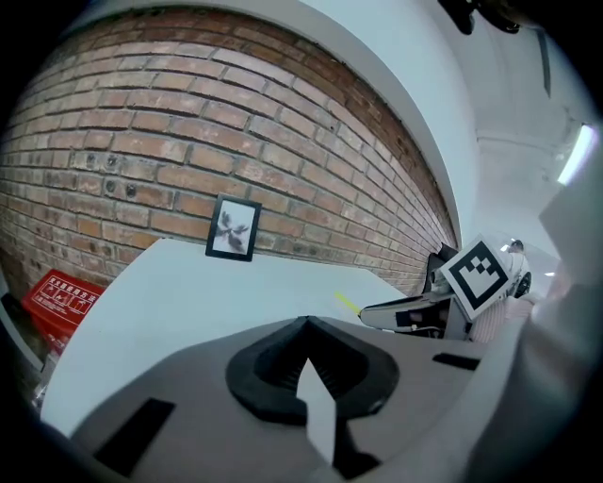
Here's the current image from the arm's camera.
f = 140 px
**Find the difference in distance from the camera, the point at column 418, row 290 versus the point at column 185, row 234.**
106.8 cm

**Compared to the point at column 234, row 235, how much farther from the lens is the point at column 392, row 270?**
49.7 cm

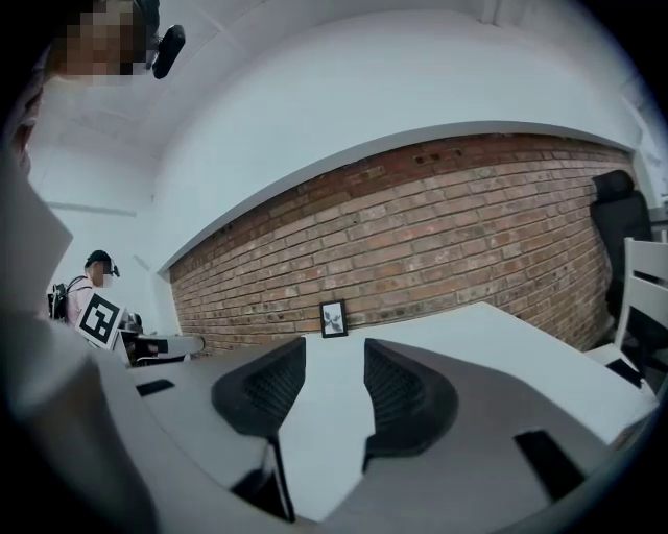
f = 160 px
**Compared to the point at column 332, row 370, how much farther from the lens is the point at column 262, row 164?**
21.4 cm

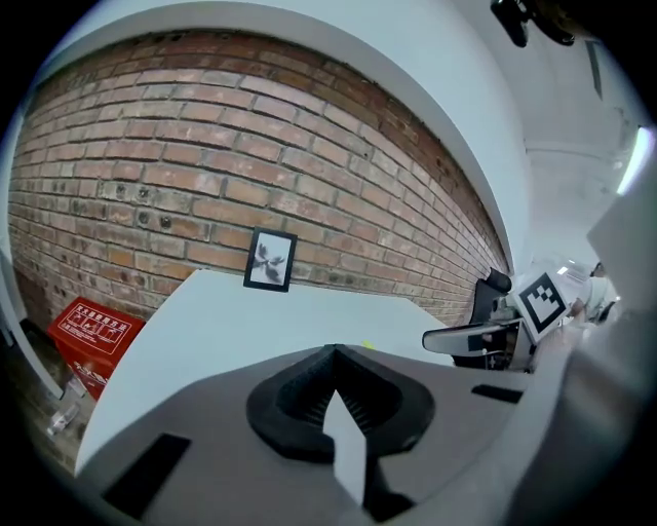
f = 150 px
**Compared to the point at column 224, row 175, how much farther from the lens is the point at column 442, row 154?**
20.9 cm

